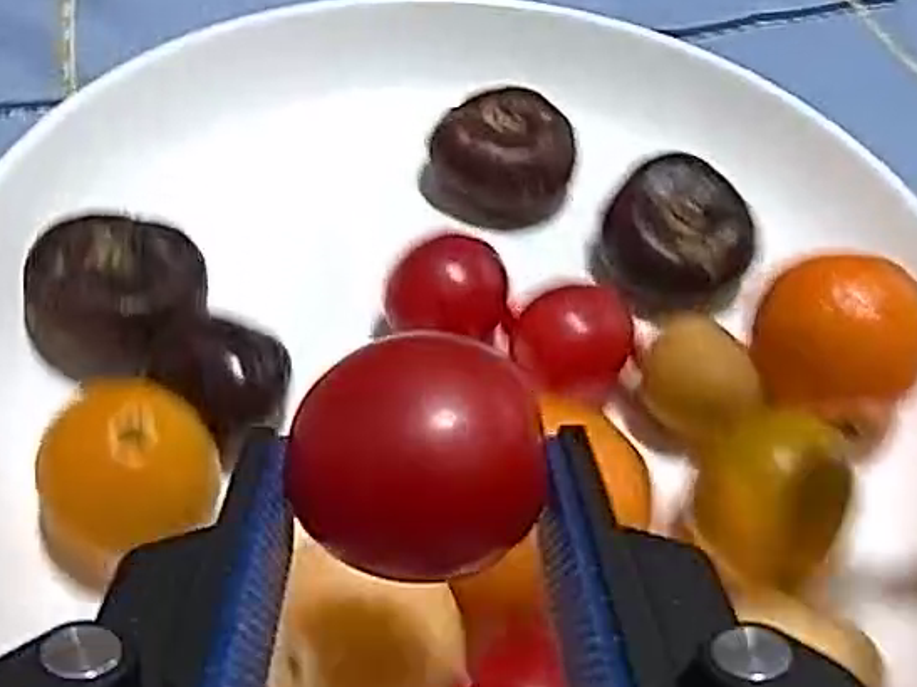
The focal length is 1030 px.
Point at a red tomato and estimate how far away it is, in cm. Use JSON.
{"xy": [411, 451], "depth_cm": 10.5}
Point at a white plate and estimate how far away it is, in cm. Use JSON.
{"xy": [272, 134], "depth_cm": 28.7}
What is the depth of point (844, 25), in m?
0.39
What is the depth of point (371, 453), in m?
0.11
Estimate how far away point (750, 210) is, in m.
0.26
